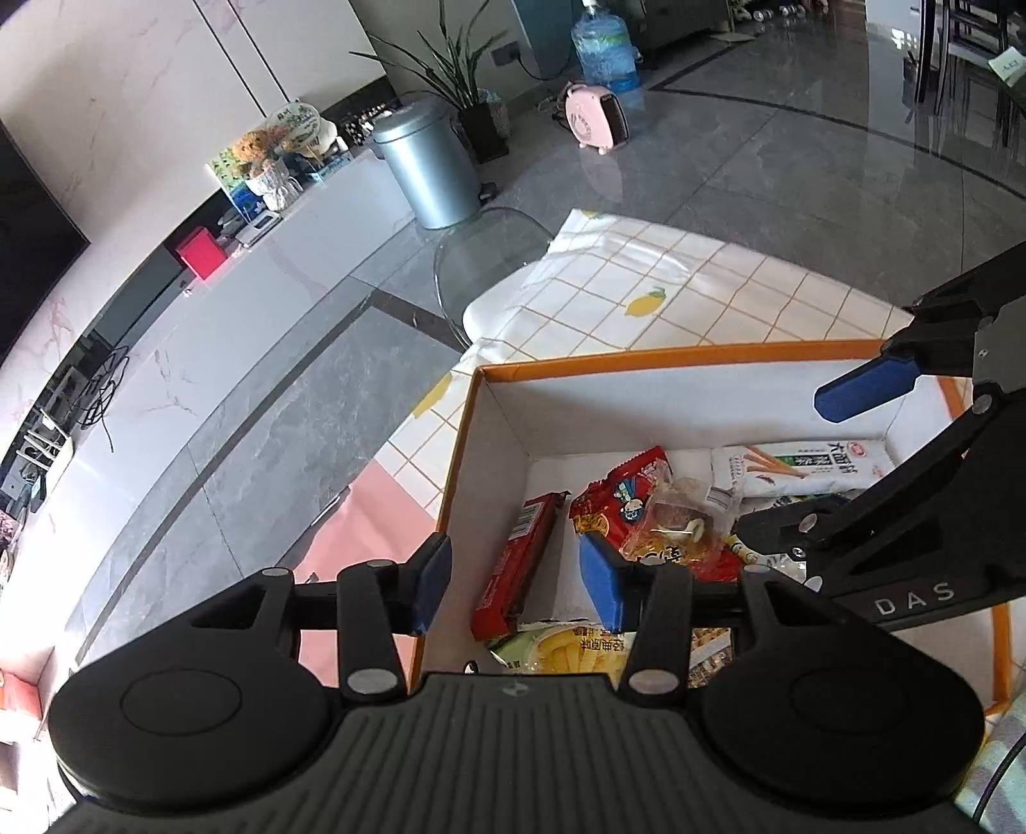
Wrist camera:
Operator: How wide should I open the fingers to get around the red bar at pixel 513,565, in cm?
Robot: 2.3
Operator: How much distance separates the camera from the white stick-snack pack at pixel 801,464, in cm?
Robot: 26.5
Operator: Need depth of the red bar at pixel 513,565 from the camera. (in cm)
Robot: 27.2
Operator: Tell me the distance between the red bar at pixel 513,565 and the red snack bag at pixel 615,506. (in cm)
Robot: 7.5
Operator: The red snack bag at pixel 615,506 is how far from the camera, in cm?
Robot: 29.4
